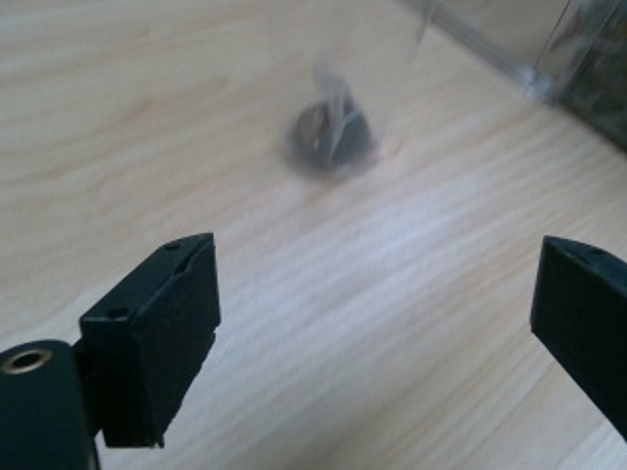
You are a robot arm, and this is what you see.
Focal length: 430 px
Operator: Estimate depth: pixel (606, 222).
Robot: 7.6in
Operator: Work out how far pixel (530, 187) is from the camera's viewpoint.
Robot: 8.0in
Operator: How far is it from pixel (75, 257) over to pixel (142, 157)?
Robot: 2.2in
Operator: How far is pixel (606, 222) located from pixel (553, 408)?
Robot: 3.9in
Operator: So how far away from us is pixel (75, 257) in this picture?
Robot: 6.5in
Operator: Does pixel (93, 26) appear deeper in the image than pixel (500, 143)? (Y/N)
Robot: Y
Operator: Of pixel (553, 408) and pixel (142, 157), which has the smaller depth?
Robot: pixel (553, 408)
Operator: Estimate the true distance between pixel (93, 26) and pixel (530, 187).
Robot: 10.3in
